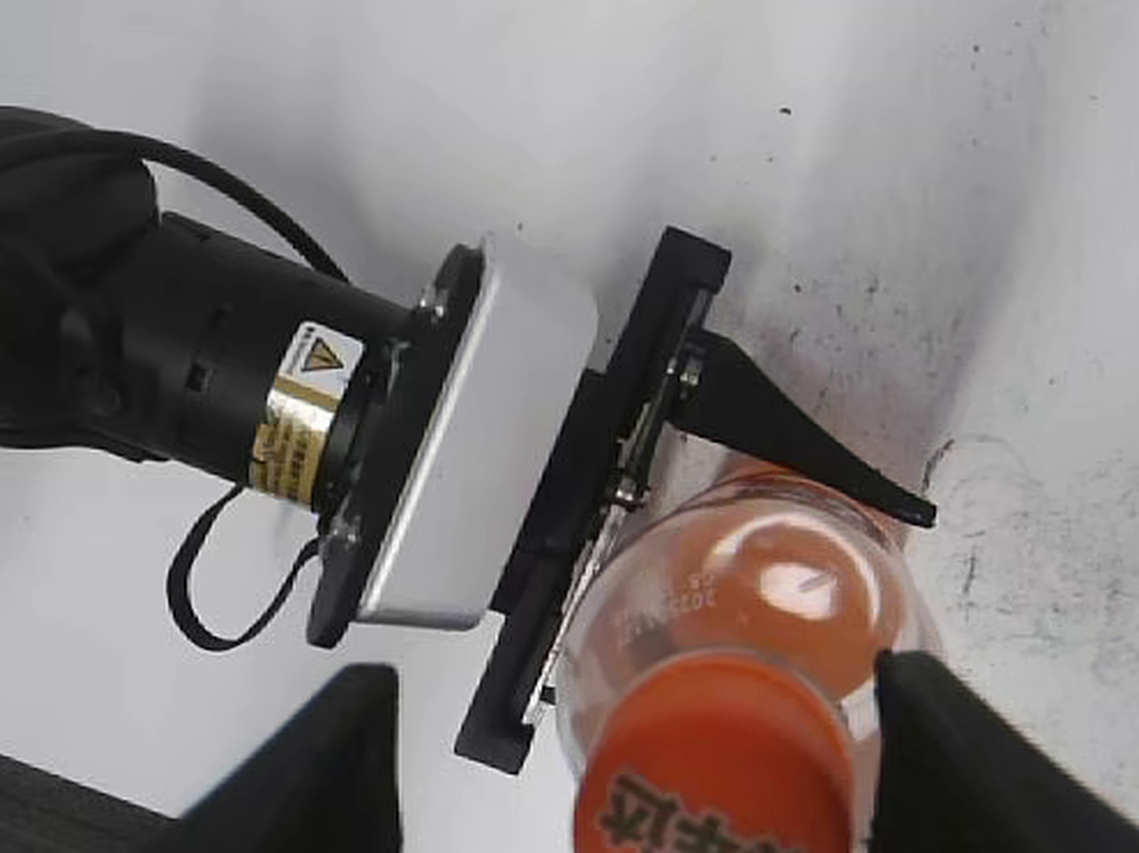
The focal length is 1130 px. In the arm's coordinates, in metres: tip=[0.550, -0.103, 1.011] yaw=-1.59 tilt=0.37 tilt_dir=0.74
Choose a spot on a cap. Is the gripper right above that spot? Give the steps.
Cap: at (718, 812)
Where the gripper would land: (637, 747)
Gap right in the picture ≈ 0.010 m
Gap up in the picture ≈ -0.003 m
Picture right, in the arm's axes = (cos(yaw), sin(yaw)) = (cos(-1.59), sin(-1.59)) = (-0.019, -1.000)
Picture up, in the arm's axes = (-sin(yaw), cos(yaw)) = (1.000, -0.019)
Move = gap right × picture right + gap up × picture up = 0.010 × (-0.019, -1.000) + (-0.003) × (1.000, -0.019) = (-0.003, -0.010) m
Target = tip + move = (0.550, -0.103) + (-0.003, -0.010) = (0.547, -0.113) m
Length of the move = √((-0.003)² + (-0.010)²) = 0.010 m
Lined up (within 0.02 m)? 0.010 < 0.02, so yes
